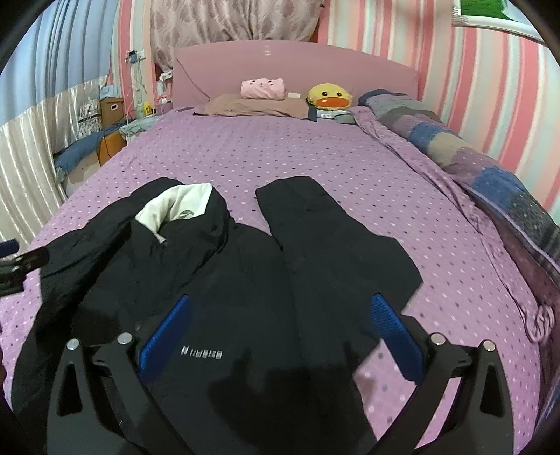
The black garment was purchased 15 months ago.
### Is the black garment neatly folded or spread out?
The black garment is spread out, with its sleeves extended.

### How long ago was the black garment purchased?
15 months ago

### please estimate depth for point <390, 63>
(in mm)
1158

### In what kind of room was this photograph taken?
The photograph was taken in a bedroom.

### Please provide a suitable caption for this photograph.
Robotic grippers are positioned over a dark garment laid out for handling.

